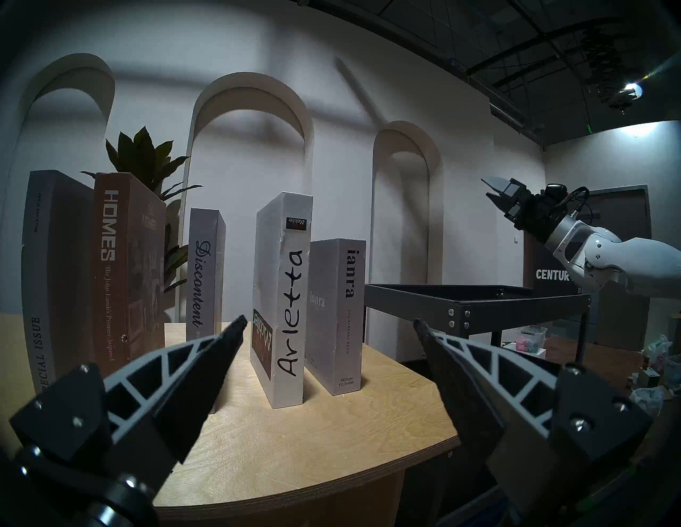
camera-nearest of point (558, 161) and point (330, 443): point (330, 443)
distance point (456, 229) to point (394, 101) (metres): 1.3
point (456, 229) camera distance (metres): 2.4
point (188, 174) depth (metres): 1.6
point (394, 101)/point (521, 285) farther from lens: point (521, 285)
point (447, 26) camera distance (metres): 3.4
